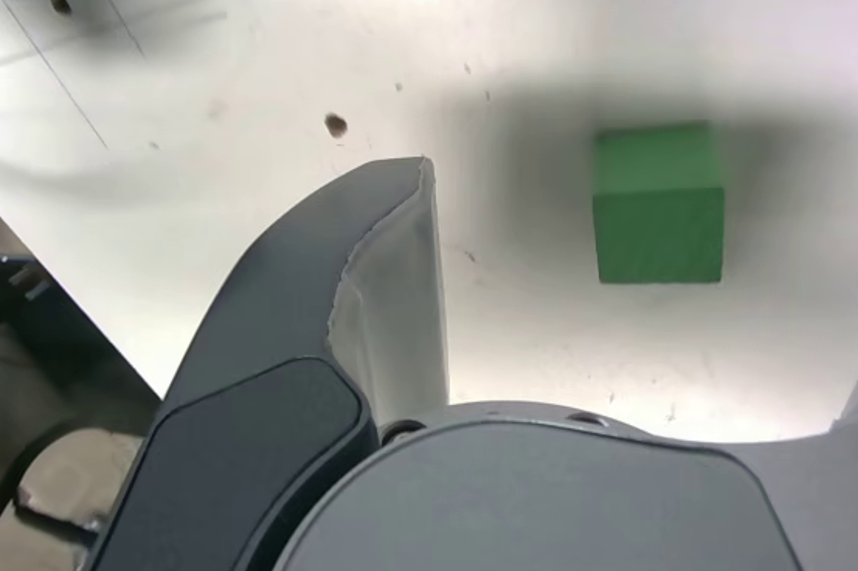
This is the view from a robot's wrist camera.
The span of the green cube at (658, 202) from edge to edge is 3.7 centimetres.
